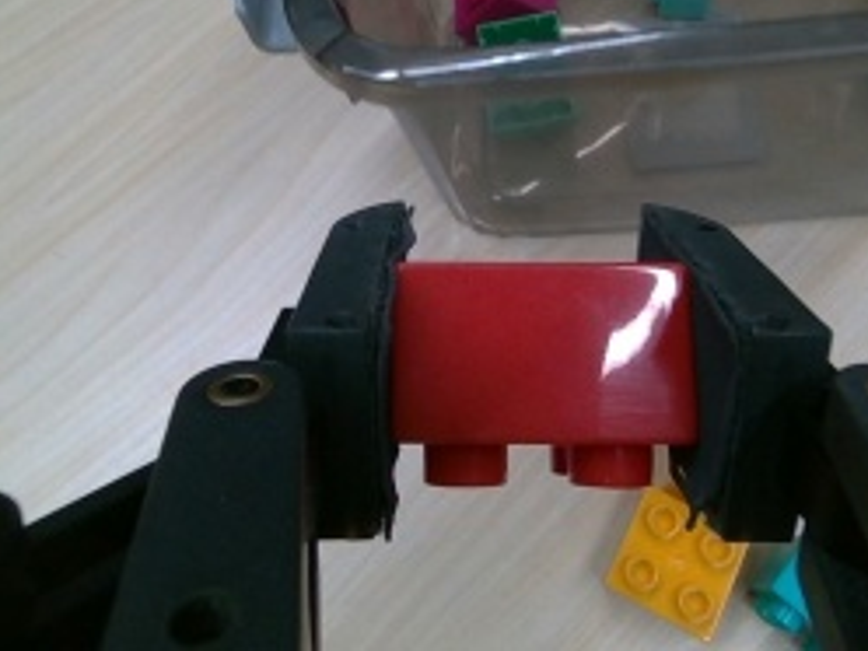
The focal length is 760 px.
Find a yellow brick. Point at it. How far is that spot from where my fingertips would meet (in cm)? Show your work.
Where the fingertips would meet: pixel (523, 282), depth ≈ 11.4 cm
Yellow brick: pixel (677, 565), depth ≈ 21.6 cm
Forward = object depth - fingertip depth = 21.6 - 11.4 = 10.2 cm
Right of the fingertips ≈ 5.3 cm
Down from the fingertips ≈ 8.8 cm
Straight-line distance = √(forward² + right² + down²) = √(10.2² + 5.3² + 8.8²) = 14.5 cm
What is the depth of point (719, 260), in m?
0.090
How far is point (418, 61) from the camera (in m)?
0.167
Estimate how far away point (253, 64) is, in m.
0.341
